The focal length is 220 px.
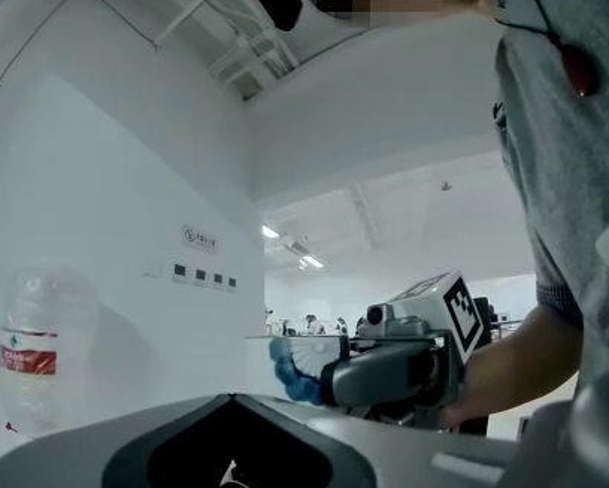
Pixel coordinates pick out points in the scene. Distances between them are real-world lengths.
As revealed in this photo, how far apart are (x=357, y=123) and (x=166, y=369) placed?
1.834m

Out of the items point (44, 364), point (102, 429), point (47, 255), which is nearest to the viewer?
point (102, 429)

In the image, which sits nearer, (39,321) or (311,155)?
(39,321)

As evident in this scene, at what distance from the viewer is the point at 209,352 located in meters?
0.953

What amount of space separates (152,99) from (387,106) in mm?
1428

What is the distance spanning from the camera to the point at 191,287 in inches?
37.29

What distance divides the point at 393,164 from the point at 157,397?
1.792 meters

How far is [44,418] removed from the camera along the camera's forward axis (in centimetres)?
17.6

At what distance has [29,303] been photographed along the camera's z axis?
23.9 cm

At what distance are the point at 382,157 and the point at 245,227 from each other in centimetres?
97.7

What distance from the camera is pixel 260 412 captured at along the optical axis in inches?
2.76

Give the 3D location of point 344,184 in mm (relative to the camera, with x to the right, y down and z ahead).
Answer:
(271, -402, 1586)

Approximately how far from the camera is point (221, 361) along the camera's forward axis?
1.013 m

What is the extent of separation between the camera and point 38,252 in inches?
14.97

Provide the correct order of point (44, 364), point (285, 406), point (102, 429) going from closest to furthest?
point (102, 429) < point (285, 406) < point (44, 364)

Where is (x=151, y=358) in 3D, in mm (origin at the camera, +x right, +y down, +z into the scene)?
(-586, 446, 667)

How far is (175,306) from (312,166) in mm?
1261

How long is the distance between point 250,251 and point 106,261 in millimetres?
902

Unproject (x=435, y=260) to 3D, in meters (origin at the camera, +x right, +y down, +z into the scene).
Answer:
(2.389, 0.224, 4.107)

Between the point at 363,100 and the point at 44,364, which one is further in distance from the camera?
the point at 363,100

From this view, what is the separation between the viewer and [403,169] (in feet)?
4.852

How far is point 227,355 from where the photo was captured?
1.065m

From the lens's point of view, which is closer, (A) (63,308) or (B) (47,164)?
(A) (63,308)
